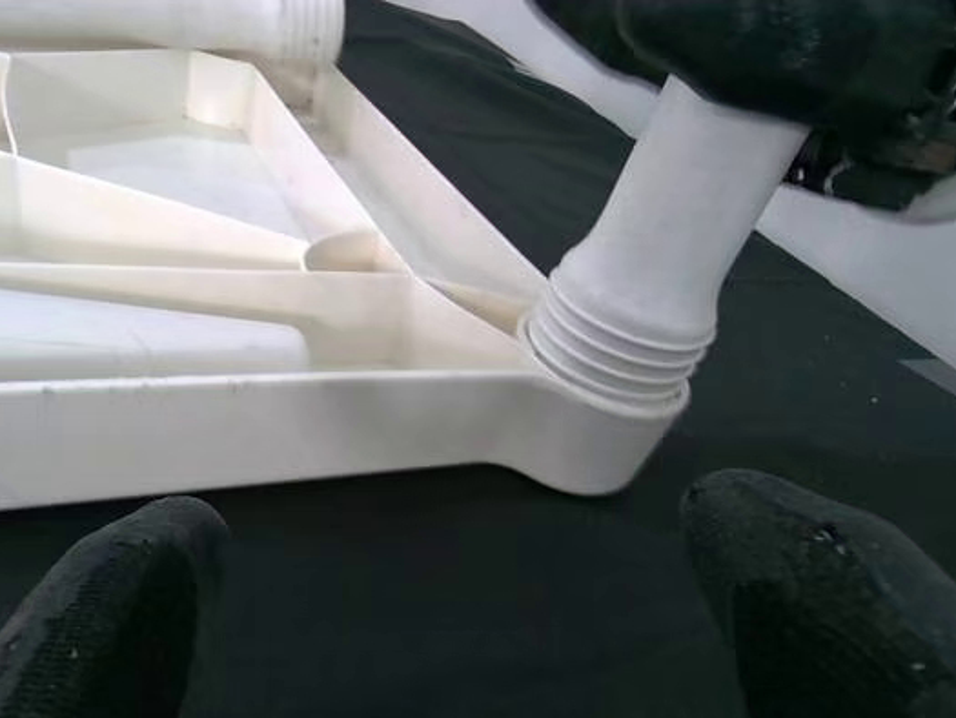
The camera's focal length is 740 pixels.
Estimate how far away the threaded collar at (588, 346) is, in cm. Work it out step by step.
Real span ≈ 5.0 cm
Edges: (524, 323), (686, 383)
Span in the image = √((686 - 524)² + (383 - 323)²) = 173 px
Distance from the camera = focal length · real span / span in the image = 740 · 5.0 / 173 = 21.4 cm
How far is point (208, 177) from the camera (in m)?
0.349
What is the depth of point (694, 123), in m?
0.173
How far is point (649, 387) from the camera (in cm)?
20.8
